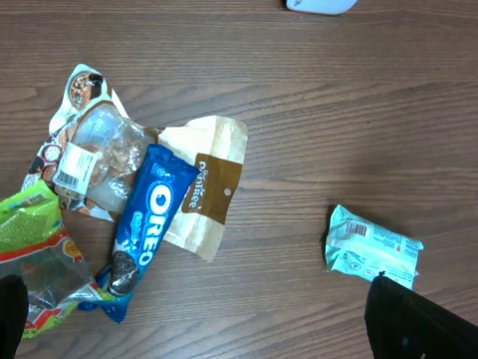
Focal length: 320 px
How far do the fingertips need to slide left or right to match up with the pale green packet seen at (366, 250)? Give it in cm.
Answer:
Best guess: 20.8 cm right.
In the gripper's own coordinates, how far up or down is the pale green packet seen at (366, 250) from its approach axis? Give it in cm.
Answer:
The up/down move of the end effector in its own frame that lines it up with the pale green packet seen at (366, 250) is 17.1 cm down.
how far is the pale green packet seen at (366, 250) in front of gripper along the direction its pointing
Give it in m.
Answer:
0.237 m in the pointing direction.
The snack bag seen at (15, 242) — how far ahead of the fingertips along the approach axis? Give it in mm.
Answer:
The snack bag seen at (15, 242) is 180 mm ahead.
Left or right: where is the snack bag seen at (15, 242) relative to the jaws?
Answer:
Left, I think.
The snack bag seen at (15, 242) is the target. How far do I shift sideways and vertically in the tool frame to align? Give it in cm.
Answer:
To line the gripper up with the snack bag seen at (15, 242) in its own frame, it should move 17.0 cm left and 11.7 cm down.
